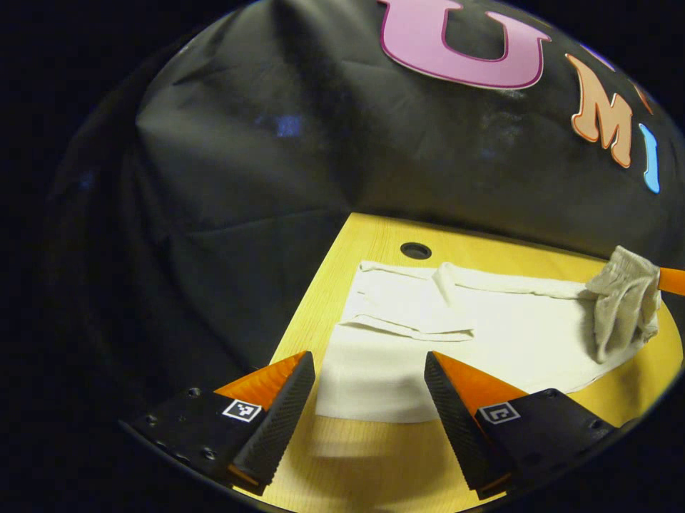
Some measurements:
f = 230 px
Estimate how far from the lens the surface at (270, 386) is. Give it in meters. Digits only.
0.096
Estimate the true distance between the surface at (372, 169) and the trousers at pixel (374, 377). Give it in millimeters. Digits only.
351
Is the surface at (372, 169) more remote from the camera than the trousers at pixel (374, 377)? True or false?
True
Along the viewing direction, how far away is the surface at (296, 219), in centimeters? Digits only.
41.6
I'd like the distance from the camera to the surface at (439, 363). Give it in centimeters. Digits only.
11.7
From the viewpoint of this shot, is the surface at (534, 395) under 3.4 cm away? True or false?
False
